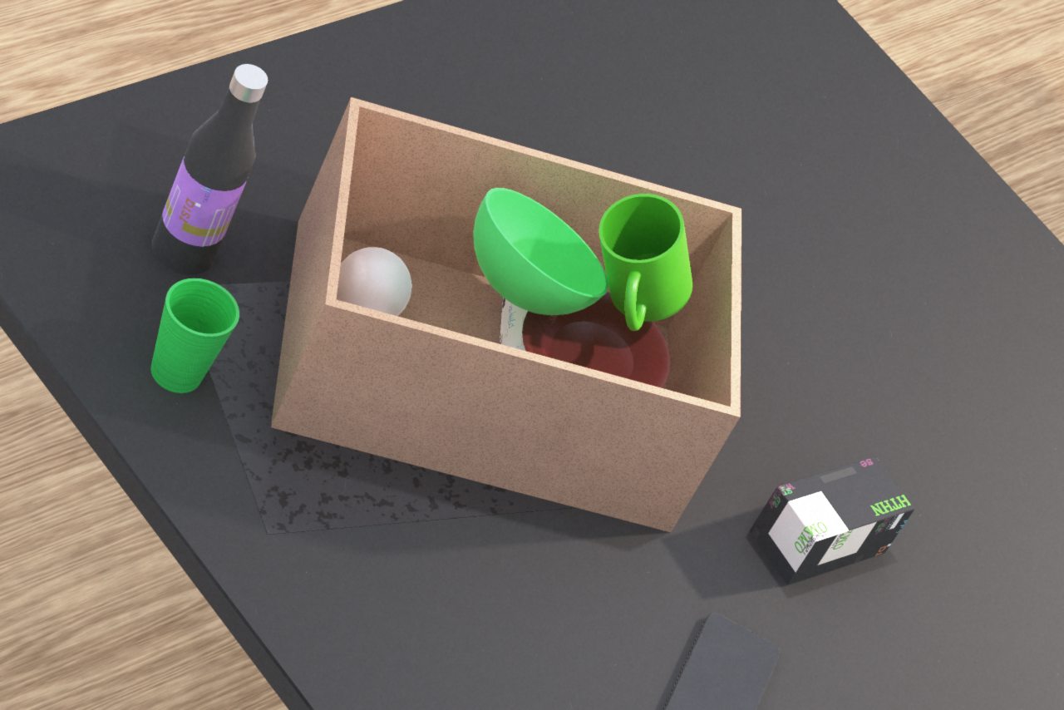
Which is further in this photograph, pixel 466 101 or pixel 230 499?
pixel 466 101

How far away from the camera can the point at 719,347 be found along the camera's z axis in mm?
3026

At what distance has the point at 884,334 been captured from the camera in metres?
3.323

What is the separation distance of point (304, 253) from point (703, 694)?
54.3cm

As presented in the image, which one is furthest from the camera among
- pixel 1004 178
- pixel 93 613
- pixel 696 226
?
pixel 1004 178

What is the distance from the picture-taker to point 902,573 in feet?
10.236

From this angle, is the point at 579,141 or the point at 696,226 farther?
the point at 579,141

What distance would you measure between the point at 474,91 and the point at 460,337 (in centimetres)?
53.1

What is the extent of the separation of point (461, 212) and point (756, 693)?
53.2 cm

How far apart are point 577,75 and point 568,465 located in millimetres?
575

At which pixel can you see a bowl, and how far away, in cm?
(534, 256), 308.5 cm

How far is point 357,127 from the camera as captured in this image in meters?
3.047

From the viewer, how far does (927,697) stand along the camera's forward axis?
3.030 meters

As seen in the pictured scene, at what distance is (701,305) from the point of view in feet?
10.254

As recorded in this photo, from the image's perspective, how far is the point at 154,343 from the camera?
2992 mm

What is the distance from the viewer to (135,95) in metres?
3.187

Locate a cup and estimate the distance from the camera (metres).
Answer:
(192, 332), 2.892 metres

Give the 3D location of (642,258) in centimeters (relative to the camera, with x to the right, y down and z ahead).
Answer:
(10.1, -8.8, 306.9)

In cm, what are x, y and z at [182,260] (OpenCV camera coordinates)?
(-31.8, -8.6, 304.5)
